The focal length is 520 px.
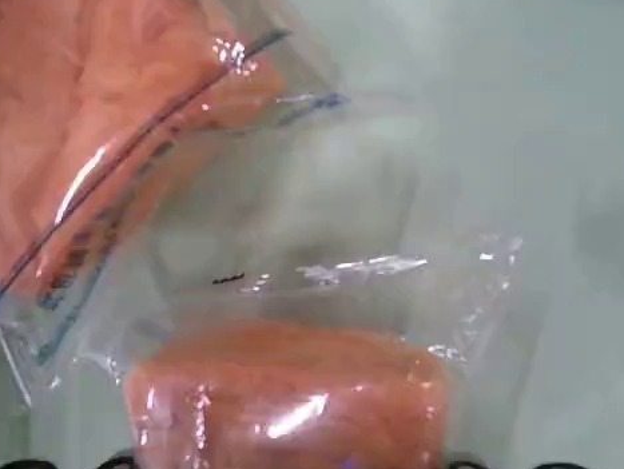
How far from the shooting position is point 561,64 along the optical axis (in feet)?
0.428

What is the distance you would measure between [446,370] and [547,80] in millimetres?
88

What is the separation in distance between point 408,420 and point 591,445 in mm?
88

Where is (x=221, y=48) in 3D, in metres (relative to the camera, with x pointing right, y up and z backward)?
(-0.021, 0.044, -0.124)

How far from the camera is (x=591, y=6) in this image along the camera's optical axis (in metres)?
0.126

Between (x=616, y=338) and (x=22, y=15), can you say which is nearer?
(x=22, y=15)

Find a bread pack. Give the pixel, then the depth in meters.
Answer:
[291, 436], 0.098 meters

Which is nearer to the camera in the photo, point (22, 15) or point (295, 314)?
point (22, 15)

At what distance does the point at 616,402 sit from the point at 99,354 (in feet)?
0.555

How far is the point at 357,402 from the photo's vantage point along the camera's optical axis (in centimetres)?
10.3

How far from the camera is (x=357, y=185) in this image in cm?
15.1

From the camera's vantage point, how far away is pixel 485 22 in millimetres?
132

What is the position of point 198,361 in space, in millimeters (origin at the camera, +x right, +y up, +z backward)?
(-24, -27, -110)

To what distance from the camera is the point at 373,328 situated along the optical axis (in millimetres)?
160

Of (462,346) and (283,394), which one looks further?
(462,346)

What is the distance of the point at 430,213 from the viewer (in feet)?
0.484

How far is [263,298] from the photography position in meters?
0.163

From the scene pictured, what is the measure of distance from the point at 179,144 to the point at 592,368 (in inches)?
5.24
